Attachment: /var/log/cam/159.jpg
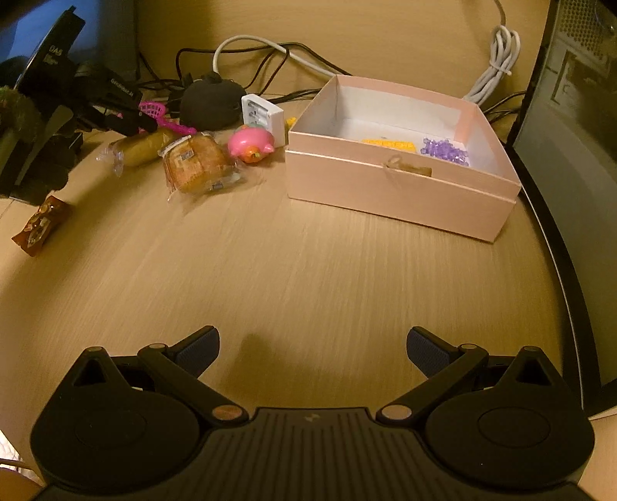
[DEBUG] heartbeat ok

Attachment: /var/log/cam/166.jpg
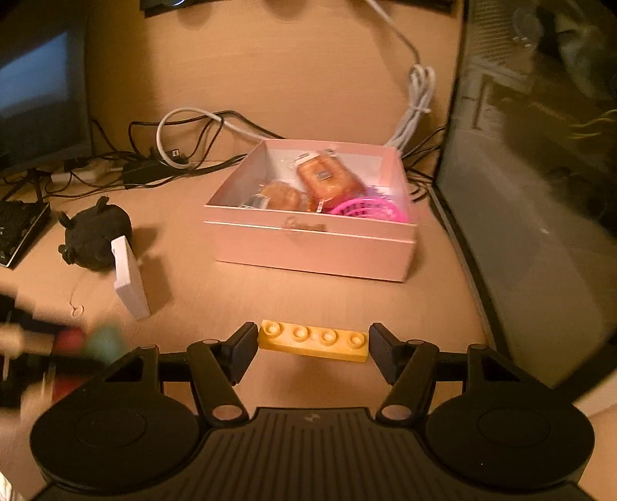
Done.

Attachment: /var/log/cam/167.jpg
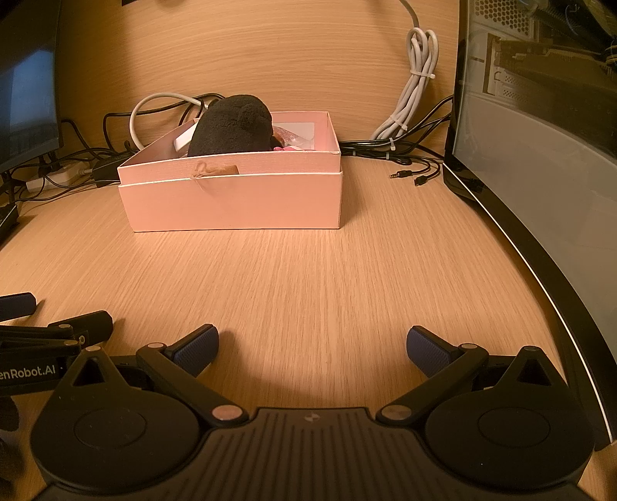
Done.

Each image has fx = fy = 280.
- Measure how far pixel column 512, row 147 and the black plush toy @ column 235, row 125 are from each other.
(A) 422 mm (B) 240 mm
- B
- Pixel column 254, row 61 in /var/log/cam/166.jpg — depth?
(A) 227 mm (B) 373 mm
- B
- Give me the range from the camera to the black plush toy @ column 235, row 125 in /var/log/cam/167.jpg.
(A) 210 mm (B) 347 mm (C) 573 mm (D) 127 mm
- A
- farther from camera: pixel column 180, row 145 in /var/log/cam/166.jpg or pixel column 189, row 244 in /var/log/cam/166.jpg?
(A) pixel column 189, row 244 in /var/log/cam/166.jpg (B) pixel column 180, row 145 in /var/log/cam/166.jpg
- B
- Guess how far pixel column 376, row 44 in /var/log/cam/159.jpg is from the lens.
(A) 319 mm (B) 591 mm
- A
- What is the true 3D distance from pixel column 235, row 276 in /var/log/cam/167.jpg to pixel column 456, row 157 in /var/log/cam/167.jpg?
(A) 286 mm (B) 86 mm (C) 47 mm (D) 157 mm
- A
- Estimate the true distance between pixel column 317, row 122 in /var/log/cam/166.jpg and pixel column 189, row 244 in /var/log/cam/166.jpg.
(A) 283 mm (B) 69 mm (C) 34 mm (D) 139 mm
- A
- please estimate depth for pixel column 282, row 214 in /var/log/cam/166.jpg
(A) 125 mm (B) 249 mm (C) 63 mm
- B
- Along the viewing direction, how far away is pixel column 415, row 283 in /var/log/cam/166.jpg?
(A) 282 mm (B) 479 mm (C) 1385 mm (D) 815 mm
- A
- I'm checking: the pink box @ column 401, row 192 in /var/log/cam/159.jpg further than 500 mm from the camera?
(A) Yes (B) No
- B
